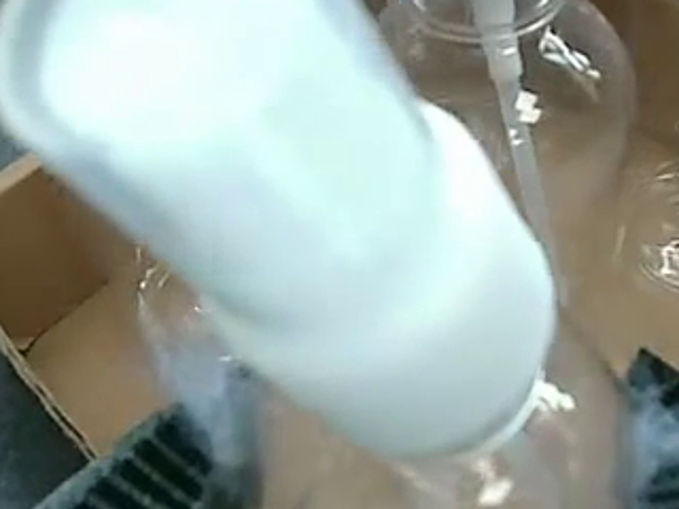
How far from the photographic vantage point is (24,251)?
211 mm

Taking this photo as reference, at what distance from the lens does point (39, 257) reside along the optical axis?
0.214m

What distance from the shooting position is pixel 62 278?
222 mm

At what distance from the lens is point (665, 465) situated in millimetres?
101

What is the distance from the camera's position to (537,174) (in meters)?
0.128

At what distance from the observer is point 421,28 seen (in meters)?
0.119

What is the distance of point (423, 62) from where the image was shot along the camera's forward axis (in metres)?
0.122

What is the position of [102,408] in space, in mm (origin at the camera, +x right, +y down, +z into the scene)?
(-51, 33, 207)

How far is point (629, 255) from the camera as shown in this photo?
0.215m

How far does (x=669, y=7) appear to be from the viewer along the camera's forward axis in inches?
6.55
